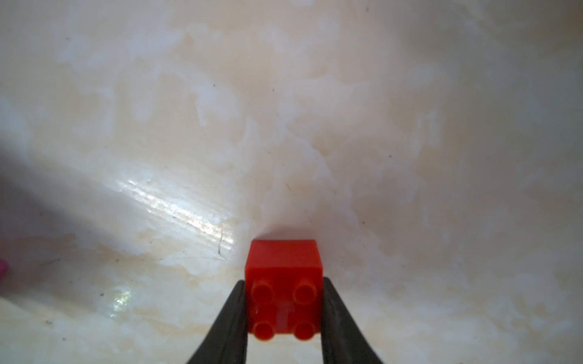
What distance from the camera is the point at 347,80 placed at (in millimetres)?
88

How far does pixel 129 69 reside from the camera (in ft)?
0.284

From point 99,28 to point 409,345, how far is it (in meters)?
0.209

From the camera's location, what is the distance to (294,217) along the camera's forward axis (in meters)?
0.100

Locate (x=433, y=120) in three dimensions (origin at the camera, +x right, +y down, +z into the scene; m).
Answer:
(0.067, -0.023, 0.092)

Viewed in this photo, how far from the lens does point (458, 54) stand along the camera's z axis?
0.284 feet

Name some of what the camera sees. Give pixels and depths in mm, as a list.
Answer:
- small red lego brick (283, 261): 86 mm

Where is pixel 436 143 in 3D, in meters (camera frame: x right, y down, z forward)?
(0.070, -0.014, 0.094)

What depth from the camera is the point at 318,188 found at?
97 mm

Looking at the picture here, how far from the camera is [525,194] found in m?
0.099

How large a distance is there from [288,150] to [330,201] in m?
0.031

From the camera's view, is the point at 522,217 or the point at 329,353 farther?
the point at 522,217

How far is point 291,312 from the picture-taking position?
84 millimetres

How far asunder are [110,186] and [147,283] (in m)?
0.050

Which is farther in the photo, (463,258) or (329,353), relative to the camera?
(463,258)

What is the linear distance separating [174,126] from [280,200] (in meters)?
0.057

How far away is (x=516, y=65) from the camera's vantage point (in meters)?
0.088
